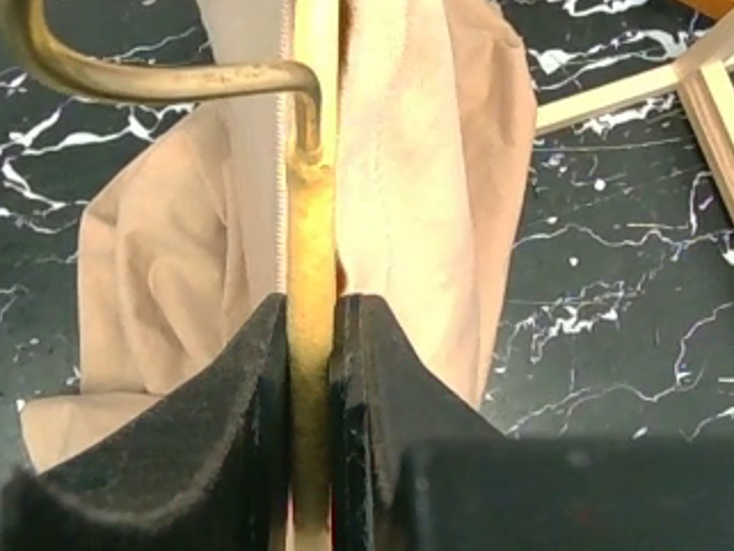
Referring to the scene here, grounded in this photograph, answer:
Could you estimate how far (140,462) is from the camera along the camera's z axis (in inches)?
3.24

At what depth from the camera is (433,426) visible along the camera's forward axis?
92 mm

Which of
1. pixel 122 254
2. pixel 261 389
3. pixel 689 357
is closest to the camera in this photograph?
pixel 261 389

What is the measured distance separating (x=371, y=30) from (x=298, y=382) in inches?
2.77

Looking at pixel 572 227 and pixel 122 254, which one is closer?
pixel 122 254

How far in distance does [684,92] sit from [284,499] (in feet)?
1.503

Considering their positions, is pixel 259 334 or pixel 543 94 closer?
pixel 259 334

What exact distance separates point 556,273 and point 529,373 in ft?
0.196

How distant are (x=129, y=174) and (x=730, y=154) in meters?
0.336

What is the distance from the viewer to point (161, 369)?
0.478 meters

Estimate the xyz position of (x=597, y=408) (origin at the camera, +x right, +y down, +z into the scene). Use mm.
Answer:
(130, 74, 511)

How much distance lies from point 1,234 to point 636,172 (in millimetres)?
366

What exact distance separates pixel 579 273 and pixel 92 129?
0.291 meters

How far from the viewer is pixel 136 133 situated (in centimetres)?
51.1

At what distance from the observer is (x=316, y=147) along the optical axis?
0.135 m

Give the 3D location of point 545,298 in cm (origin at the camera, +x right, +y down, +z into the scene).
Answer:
(10.2, 1.2, 51.6)

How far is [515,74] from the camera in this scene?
1.597 ft

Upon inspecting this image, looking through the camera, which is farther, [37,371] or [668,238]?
[668,238]

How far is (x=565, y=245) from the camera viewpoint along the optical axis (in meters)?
0.520

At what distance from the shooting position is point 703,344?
51.9 centimetres

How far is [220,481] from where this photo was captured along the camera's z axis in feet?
0.251

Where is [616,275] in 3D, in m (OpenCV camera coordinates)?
(0.144, -0.001, 0.521)

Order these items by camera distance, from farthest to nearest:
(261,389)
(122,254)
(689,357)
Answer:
(689,357), (122,254), (261,389)
